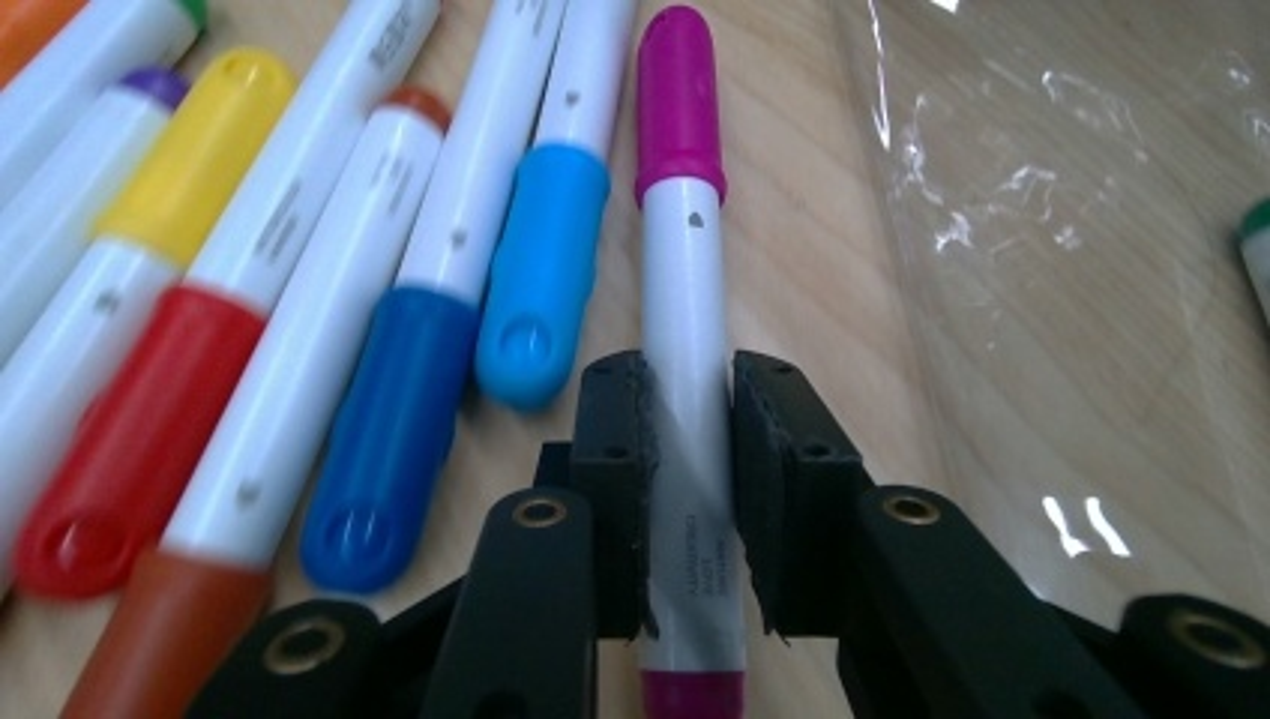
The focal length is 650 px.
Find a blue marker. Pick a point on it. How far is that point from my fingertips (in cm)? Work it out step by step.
Where the fingertips would meet: at (685, 410), depth ≈ 11.2 cm
Blue marker: at (543, 262), depth ≈ 10.8 cm
Ahead = object depth − fingertip depth = 10.8 − 11.2 = -0.4 cm
Right of the fingertips ≈ -2.4 cm
Down from the fingertips ≈ -2.5 cm
Total distance = √(ahead² + right² + down²) = √((-0.4)² + (-2.4)² + (-2.5)²) = 3.5 cm
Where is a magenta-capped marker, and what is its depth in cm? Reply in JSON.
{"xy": [681, 148], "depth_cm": 10.6}
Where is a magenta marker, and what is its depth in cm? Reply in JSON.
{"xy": [693, 651], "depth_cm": 8.1}
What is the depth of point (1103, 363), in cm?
12.7
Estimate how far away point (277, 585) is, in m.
0.10
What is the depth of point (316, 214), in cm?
11.3
